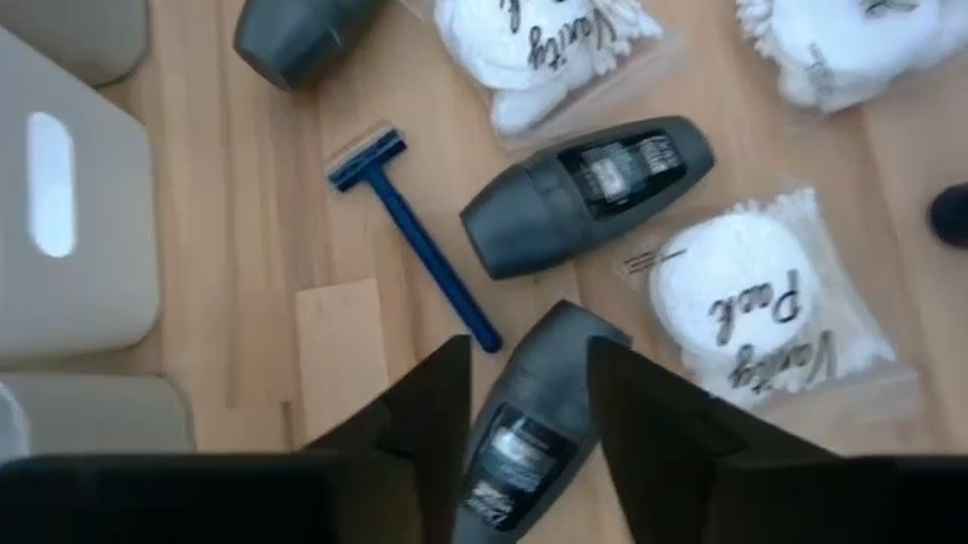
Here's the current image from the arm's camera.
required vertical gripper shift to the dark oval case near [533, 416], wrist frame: 55 mm down
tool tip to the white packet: 126 mm
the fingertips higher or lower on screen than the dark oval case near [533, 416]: higher
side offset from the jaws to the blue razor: 37 mm left
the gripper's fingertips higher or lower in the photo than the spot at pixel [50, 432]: higher
